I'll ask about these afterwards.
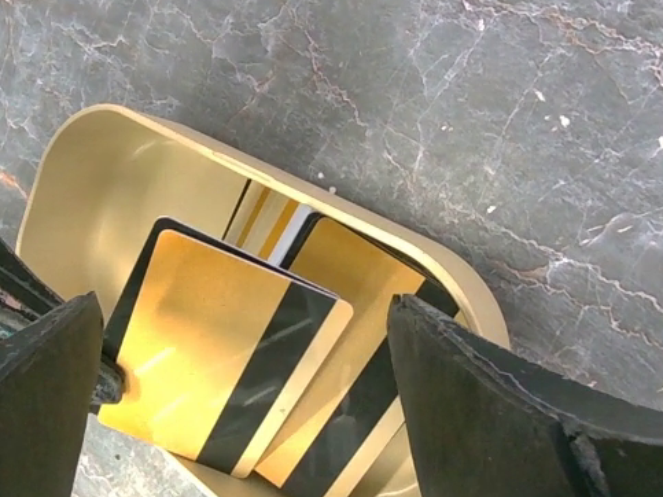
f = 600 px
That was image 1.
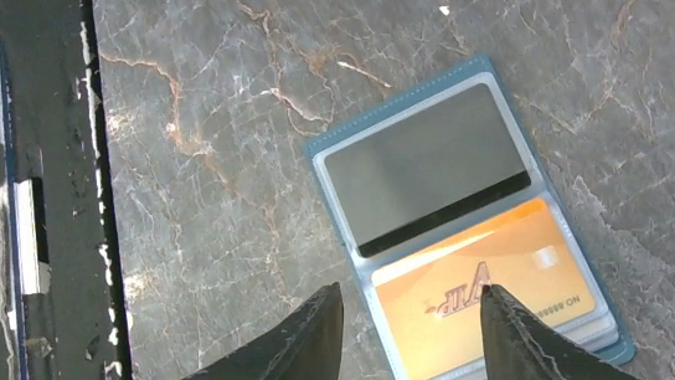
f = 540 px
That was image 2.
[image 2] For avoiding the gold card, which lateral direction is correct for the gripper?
Left.
